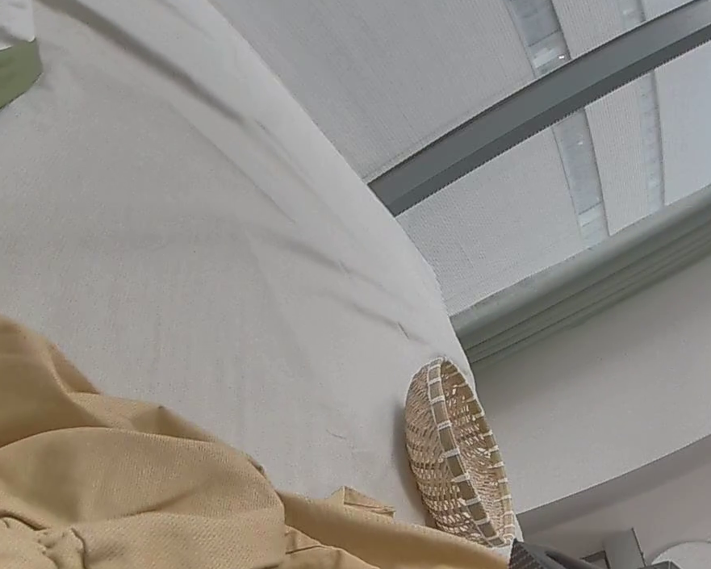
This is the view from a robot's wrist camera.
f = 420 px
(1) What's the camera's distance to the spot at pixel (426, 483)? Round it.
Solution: Roughly 46 cm.
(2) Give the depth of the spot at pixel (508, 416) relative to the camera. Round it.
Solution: Roughly 192 cm.
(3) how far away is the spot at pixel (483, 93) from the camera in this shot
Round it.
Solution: Roughly 136 cm.
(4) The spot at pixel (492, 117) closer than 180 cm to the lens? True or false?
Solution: True.
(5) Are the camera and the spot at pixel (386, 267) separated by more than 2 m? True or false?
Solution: False.
